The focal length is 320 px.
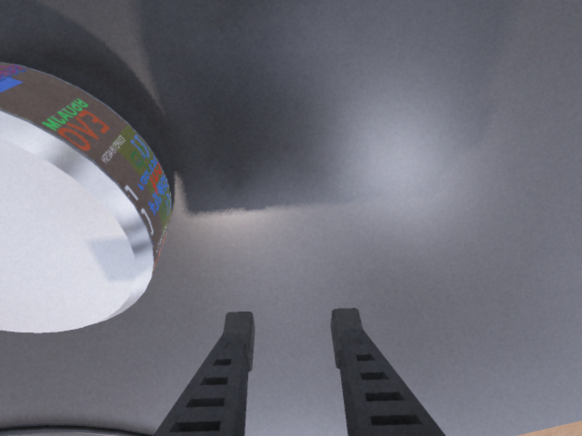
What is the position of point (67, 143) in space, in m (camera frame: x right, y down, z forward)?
(-0.053, -0.018, 0.077)

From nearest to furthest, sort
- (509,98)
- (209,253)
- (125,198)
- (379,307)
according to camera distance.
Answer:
(125,198)
(509,98)
(209,253)
(379,307)

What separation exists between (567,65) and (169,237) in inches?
6.14

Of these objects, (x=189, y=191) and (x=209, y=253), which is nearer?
(x=189, y=191)

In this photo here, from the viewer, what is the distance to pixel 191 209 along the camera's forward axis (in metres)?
0.13

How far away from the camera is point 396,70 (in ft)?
0.33

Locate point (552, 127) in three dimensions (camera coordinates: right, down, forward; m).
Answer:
(0.096, -0.033, 0.118)

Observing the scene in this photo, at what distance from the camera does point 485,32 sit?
0.318 ft

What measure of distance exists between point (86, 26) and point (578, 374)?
1.201ft

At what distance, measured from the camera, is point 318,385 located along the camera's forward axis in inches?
8.90

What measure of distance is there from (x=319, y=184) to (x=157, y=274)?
8.6 cm

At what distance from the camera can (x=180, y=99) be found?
10.2 cm

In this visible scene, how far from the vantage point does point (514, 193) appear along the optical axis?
13.5 cm

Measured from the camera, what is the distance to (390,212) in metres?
0.14

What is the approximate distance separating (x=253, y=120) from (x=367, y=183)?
51mm

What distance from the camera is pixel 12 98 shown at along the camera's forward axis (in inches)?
2.96

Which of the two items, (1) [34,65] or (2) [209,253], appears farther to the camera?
(2) [209,253]
